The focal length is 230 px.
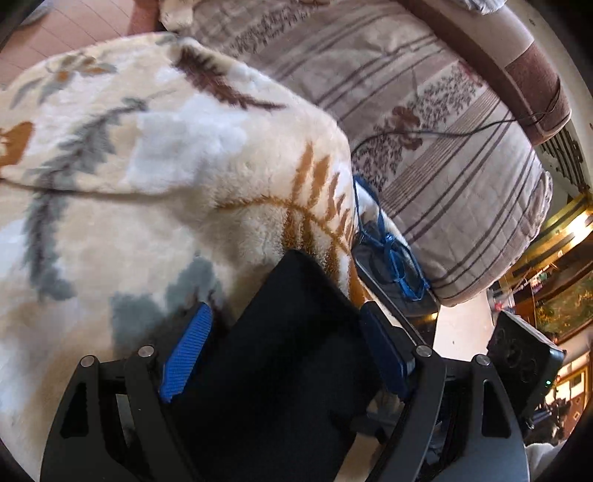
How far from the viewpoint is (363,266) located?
20.4cm

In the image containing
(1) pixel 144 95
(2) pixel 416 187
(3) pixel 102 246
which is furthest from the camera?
(2) pixel 416 187

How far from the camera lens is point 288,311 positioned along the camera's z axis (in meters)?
0.13

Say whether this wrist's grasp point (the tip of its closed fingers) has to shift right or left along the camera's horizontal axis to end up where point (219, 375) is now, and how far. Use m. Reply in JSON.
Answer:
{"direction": "left", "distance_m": 0.036}

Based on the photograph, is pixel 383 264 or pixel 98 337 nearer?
pixel 98 337

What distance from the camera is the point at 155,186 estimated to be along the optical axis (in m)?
0.12

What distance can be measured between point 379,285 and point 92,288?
23.0 cm

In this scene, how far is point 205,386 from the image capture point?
10.3 centimetres

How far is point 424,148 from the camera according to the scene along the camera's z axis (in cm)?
22.2

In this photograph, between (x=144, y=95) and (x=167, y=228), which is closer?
(x=167, y=228)

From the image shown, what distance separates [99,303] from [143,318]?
0.03 meters

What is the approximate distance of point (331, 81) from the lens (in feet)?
0.78

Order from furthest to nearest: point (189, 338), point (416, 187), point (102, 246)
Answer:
point (416, 187) → point (102, 246) → point (189, 338)

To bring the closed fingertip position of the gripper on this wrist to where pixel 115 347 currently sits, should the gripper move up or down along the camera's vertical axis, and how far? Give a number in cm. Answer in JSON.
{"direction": "down", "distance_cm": 2.2}

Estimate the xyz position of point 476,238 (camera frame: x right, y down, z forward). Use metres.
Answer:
(0.240, -0.005, 0.212)

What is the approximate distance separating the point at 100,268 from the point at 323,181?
0.500 feet

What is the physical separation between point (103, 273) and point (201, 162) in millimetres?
88

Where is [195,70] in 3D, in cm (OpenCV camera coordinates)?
(-11.3, -21.6, 21.1)

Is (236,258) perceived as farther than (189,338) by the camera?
Yes

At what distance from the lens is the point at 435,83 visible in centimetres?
20.2

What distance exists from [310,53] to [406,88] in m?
0.14

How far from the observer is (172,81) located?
0.19 metres

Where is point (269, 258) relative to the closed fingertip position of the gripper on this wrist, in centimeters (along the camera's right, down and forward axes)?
(-0.9, -2.5, 0.9)

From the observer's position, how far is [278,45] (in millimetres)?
240

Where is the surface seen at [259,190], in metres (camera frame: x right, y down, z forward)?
(-0.014, -0.029, 0.124)

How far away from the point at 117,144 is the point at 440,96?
14.14 inches

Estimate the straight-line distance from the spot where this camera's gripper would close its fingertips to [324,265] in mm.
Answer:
35
